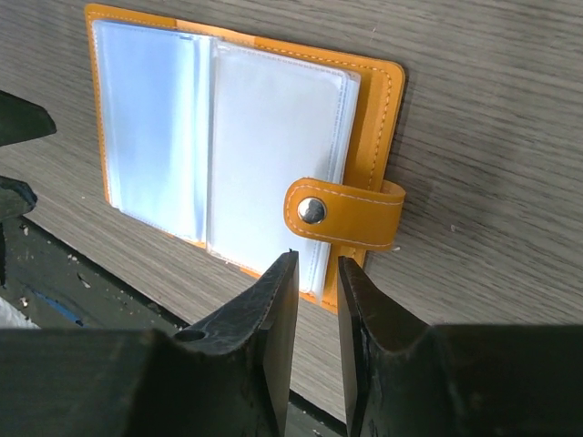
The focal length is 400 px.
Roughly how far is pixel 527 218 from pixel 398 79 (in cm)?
6.2

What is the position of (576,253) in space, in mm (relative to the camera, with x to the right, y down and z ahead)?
(91, 11, 118)

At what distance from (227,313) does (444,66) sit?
99 millimetres

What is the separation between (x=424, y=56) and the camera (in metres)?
0.124

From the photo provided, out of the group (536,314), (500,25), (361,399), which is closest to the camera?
(361,399)

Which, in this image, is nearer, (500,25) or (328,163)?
(500,25)

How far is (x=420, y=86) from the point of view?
0.417ft

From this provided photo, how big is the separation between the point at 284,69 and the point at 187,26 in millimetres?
57

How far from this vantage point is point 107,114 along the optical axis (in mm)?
201

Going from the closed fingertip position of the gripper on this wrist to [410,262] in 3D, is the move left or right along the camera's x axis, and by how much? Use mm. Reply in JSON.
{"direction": "right", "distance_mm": 38}

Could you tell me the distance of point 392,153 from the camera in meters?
0.140

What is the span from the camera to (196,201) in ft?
0.618

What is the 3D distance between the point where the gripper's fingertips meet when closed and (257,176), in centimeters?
4.2

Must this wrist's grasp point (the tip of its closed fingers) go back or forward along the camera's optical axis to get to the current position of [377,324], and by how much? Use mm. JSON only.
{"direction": "back", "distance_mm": 68}

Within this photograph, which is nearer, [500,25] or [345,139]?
[500,25]

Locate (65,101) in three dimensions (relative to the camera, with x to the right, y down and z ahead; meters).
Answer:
(-0.128, -0.067, 0.233)

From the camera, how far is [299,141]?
145 millimetres

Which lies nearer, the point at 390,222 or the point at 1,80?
the point at 390,222

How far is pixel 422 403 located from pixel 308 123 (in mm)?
112

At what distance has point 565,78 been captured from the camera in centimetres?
10.5

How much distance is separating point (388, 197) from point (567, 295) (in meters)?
0.068

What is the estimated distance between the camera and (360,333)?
7.8 centimetres

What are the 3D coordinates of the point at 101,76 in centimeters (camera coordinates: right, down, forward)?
(-9.1, -6.8, 19.5)

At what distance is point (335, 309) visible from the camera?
178 millimetres

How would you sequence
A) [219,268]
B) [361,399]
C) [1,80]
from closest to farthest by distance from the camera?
[361,399]
[219,268]
[1,80]

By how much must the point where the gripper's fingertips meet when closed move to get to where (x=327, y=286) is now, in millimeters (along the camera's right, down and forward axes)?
(7, 11, 16)

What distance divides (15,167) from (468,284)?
306 mm
